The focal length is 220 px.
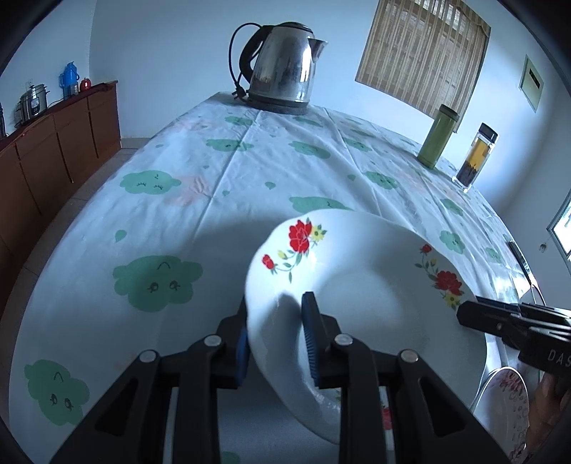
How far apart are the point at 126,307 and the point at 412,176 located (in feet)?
1.527

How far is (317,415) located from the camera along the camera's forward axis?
74mm

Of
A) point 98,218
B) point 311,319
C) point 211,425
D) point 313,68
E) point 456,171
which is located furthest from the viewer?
point 456,171

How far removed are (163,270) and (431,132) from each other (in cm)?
63.7

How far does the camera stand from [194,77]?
1.305 m

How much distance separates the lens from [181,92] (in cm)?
140.2

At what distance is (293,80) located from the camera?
406mm

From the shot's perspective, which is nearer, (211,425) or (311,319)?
(211,425)

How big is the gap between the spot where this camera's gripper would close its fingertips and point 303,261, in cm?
3.3

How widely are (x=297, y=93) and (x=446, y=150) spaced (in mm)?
2099

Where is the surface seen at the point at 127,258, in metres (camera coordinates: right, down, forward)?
(-0.112, 0.011, 0.133)

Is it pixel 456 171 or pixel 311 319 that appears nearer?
pixel 311 319

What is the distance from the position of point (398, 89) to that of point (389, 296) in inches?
78.20

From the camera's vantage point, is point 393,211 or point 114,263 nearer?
point 114,263

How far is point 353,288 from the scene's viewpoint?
6.00 inches

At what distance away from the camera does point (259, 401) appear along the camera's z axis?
0.095 meters

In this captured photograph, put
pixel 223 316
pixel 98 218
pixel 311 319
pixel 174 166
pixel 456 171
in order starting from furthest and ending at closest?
1. pixel 456 171
2. pixel 174 166
3. pixel 98 218
4. pixel 223 316
5. pixel 311 319

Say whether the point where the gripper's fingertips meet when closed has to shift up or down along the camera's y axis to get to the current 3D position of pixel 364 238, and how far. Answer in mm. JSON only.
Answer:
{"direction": "up", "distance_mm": 39}

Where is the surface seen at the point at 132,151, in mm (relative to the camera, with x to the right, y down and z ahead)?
(-1470, -931, 1693)

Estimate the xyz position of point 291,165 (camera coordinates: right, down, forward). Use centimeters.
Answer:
(1.6, -9.9, 26.3)

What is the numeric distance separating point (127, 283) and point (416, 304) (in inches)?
8.61

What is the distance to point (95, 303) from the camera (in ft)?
0.342

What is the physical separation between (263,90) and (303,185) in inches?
13.99

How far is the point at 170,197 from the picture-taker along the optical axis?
0.184m

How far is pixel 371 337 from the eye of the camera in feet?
0.424

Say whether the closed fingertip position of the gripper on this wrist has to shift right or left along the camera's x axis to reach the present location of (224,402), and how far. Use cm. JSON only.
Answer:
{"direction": "left", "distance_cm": 2.9}

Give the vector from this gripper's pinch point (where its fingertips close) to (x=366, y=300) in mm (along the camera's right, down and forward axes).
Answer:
(64, 7, 17)
